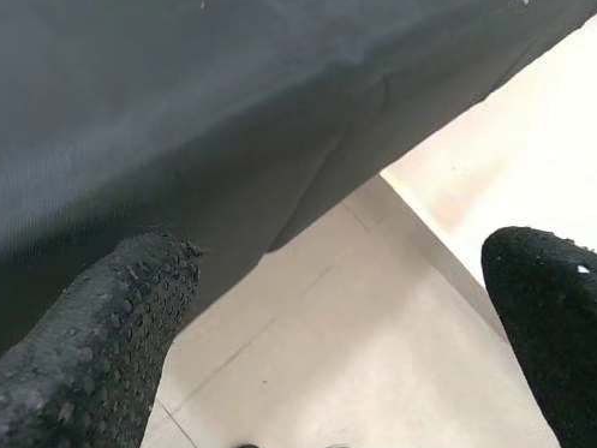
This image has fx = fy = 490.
Query: Between the spot at pixel (257,65) and the spot at pixel (94,388), what's closest to the camera?
[a] the spot at pixel (257,65)
[b] the spot at pixel (94,388)
Result: b
Query: Distance of the spot at pixel (359,351) relative to the spot at pixel (346,406)?
[a] 0.137 meters
[b] 0.096 meters
Result: b
Query: What is the depth value of the spot at pixel (368,53)?
[a] 0.131 meters
[b] 0.203 meters
Result: b
Query: Work out whether the spot at pixel (359,351) or the spot at pixel (519,275) is the more distant one.
[a] the spot at pixel (519,275)
[b] the spot at pixel (359,351)
Result: b
Query: From the camera's point of view, is the spot at pixel (346,406) more than 0.58 meters away?
[a] Yes
[b] No
Result: a
Query: What's the distance to the spot at pixel (25,69) from the camera position?
[a] 0.396 meters
[b] 0.231 meters
[c] 0.134 meters
[d] 0.681 meters
Result: c
